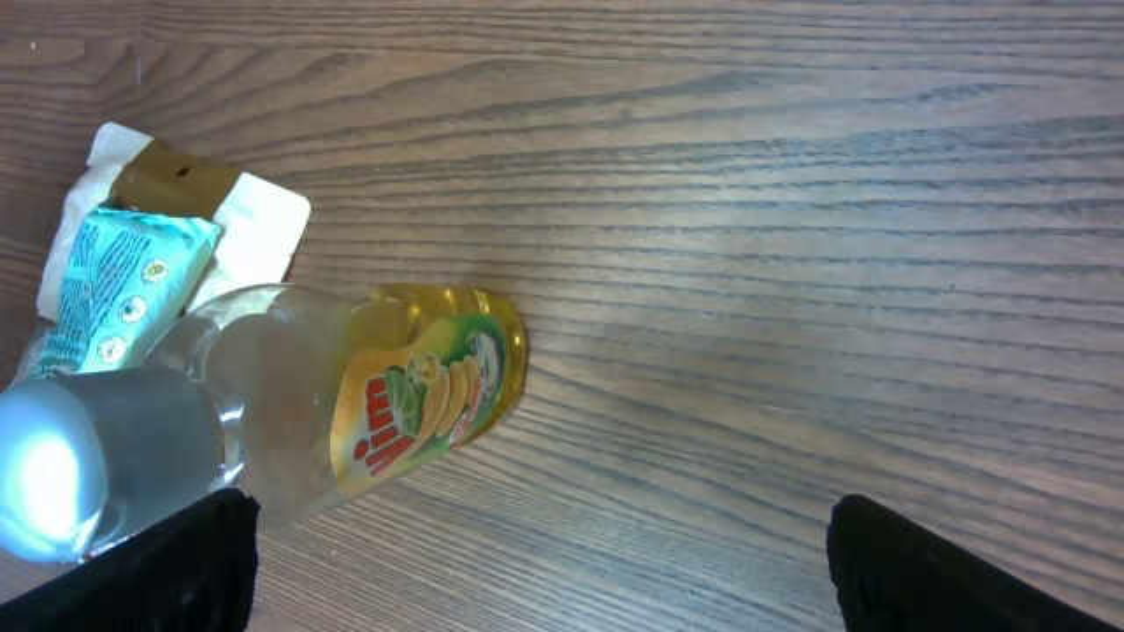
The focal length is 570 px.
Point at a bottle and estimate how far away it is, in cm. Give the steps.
Location: (302, 392)
Edges: (238, 289), (277, 525)
Size in pixels = sqrt((277 - 238)**2 + (525 - 289)**2) = 239 px
Actual size ~ 5.6 cm
Distance from the camera = focal length * actual size / size in pixels = 570 * 5.6 / 239 = 13.4 cm
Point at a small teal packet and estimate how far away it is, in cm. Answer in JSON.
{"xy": [143, 251], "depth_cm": 26.1}
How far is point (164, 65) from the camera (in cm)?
30.4
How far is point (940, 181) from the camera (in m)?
0.187
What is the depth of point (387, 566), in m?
0.267
